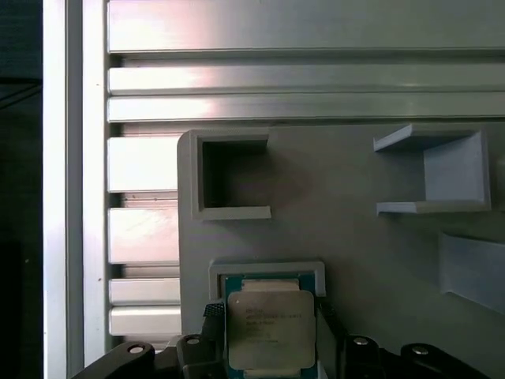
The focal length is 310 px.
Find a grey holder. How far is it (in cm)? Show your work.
Position in the image: (454, 153)
Opposite edges: (430, 126), (433, 212)
Size in pixels = √((433 - 430)² + (212 - 126)²) = 86 px
Real size ≈ 3.7 cm
Depth = focal length × real size / size in pixels = 310 × 3.7 / 86 = 13.3 cm
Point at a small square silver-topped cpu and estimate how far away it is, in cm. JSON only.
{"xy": [271, 329], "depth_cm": 15.2}
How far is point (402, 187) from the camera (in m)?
0.170
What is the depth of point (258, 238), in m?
0.169
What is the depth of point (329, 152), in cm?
17.1
